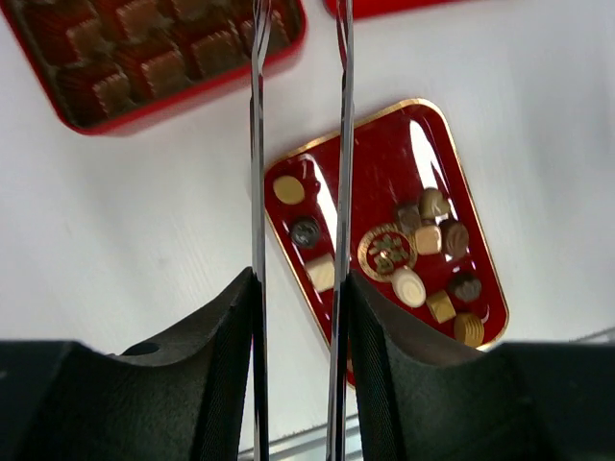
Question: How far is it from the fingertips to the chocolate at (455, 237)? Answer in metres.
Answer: Approximately 0.228 m

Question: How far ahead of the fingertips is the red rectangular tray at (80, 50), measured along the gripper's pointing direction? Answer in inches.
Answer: Approximately 8.2 in

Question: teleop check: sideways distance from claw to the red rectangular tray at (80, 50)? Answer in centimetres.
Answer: Left by 16.9 cm

